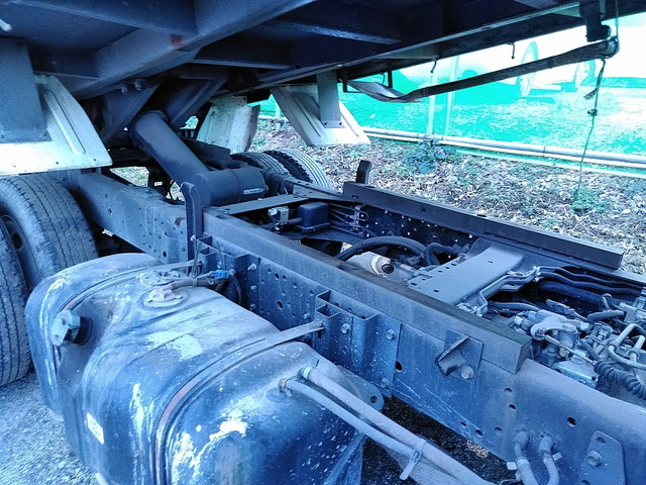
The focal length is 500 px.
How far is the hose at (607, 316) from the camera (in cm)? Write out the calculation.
Edge pixels: (587, 318), (623, 312)
True size ≈ 9.3 cm
Size in pixels = sqrt((623 - 587)^2 + (318 - 312)^2) = 36 px
Depth = focal length * true size / size in pixels = 500 * 9.3 / 36 = 129.2 cm
